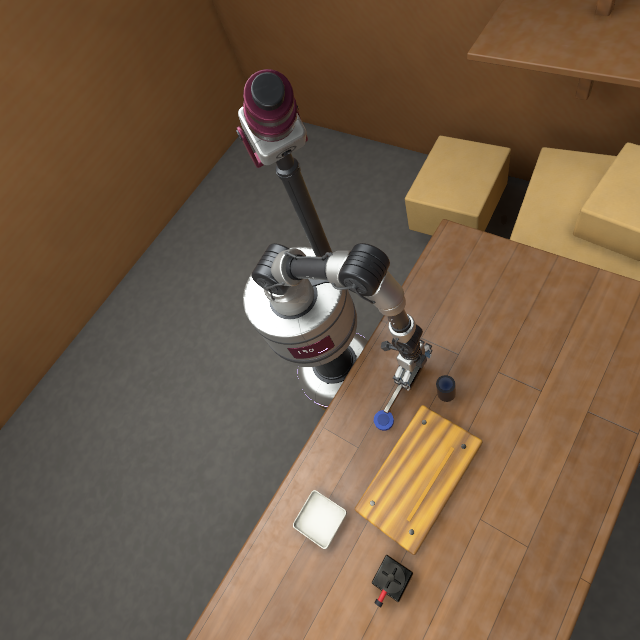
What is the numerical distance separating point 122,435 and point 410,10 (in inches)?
102.18

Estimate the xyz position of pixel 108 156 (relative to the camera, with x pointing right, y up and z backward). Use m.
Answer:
(-1.205, 0.931, -2.813)

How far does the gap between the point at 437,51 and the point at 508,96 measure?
41.1 cm

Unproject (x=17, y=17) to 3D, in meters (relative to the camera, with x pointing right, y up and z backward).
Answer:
(-1.343, 1.343, -2.192)

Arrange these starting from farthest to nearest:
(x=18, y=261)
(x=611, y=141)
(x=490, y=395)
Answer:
(x=18, y=261) → (x=611, y=141) → (x=490, y=395)

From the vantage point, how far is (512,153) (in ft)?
8.841

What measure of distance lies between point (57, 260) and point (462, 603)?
262.2 centimetres

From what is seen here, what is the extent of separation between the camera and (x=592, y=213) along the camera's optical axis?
182.9cm

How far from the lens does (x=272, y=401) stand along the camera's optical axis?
2570mm

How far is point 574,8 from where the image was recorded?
179.4 cm

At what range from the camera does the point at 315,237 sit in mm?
1401

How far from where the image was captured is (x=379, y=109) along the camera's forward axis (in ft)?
9.749

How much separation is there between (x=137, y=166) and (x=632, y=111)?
8.546ft

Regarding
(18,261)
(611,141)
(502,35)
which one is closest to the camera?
(502,35)

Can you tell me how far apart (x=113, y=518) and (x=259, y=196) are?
207.9cm

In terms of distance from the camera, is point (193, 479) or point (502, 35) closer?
point (502, 35)

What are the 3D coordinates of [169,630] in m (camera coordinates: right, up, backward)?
(-0.667, -1.377, -2.189)

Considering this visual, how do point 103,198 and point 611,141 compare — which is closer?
point 611,141

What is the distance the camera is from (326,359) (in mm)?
1715

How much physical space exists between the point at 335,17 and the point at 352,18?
0.107m

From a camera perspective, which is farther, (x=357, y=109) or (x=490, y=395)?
(x=357, y=109)

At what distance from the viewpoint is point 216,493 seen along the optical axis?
2420mm

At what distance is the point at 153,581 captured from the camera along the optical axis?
2.303 m
